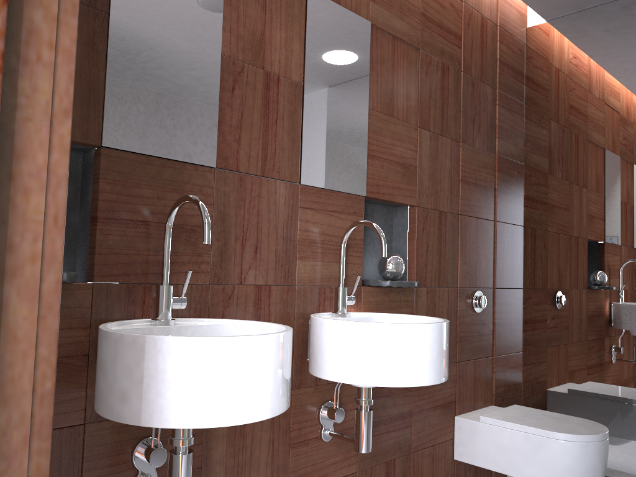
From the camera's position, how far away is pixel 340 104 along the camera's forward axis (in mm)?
1865

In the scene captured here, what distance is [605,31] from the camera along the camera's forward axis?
8.54ft

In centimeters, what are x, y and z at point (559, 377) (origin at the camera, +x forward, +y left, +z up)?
(264, -116, -67)

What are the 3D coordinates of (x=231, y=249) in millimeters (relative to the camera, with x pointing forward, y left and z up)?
(1540, 241, -30)

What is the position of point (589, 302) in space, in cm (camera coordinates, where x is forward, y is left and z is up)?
(257, -127, -30)

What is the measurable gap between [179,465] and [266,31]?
1209 mm

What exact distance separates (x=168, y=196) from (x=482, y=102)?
5.59 feet

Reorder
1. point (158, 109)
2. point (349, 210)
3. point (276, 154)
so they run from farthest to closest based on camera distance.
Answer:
point (349, 210) → point (276, 154) → point (158, 109)

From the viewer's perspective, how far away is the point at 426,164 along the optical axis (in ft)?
7.30

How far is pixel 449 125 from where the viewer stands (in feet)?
7.73

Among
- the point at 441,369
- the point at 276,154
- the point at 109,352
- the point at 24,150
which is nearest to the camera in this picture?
the point at 24,150

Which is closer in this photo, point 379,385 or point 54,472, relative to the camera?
point 54,472

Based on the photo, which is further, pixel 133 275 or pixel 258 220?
pixel 258 220

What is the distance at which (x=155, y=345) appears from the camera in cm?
101

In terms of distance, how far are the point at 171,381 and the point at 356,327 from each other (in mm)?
596

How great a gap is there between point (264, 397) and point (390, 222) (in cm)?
129

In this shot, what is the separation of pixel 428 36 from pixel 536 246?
1.20 metres

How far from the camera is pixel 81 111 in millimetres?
1254

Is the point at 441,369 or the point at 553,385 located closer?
the point at 441,369

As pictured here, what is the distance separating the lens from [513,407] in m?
2.41

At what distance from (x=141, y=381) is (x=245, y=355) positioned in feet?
0.64

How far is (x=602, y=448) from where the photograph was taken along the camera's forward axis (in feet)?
6.67

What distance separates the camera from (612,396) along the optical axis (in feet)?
8.11
